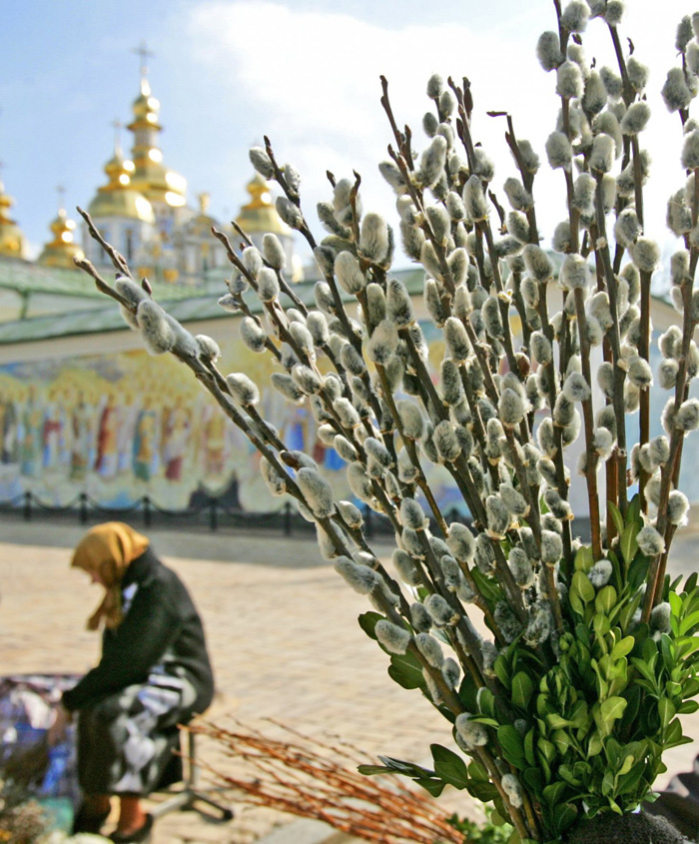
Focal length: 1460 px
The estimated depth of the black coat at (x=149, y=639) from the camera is 4.93 m.
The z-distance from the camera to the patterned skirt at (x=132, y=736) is 4.83 m.
